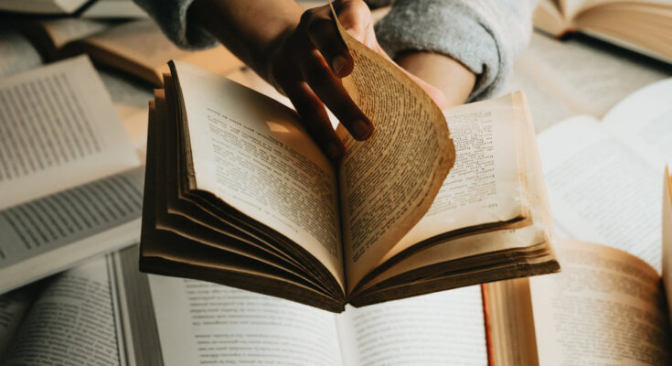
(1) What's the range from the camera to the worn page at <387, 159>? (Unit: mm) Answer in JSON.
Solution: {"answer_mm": 363}
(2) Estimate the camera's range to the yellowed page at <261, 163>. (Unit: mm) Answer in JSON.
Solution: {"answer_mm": 352}
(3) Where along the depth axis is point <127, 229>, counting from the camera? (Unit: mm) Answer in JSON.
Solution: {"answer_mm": 508}
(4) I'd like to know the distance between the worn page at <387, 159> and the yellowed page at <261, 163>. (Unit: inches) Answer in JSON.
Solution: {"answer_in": 2.8}
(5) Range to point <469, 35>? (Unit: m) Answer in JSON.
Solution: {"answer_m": 0.508}
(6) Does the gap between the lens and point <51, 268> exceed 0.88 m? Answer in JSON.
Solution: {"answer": false}
